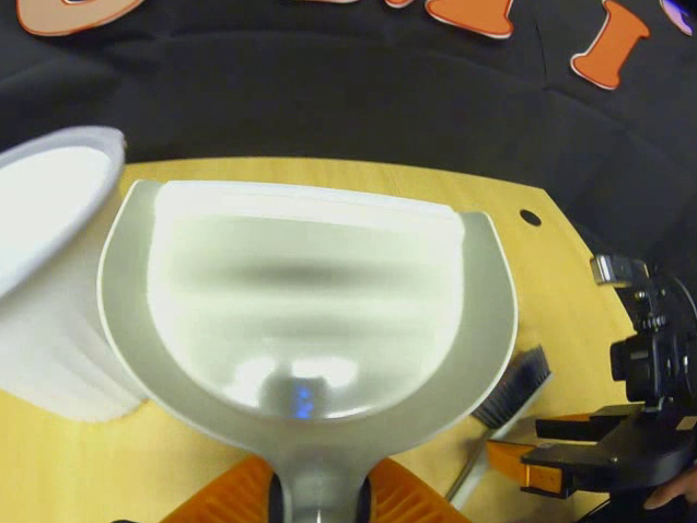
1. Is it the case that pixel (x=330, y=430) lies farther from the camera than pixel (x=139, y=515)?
No.
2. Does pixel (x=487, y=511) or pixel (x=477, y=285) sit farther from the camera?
Pixel (x=487, y=511).
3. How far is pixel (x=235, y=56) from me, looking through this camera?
374 mm.
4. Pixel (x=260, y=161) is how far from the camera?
546 mm.
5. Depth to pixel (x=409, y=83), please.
455 mm.
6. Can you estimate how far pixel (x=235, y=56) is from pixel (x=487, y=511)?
668 mm.
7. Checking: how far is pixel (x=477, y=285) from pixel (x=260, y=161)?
473 mm.
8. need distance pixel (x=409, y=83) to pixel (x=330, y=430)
512 mm.
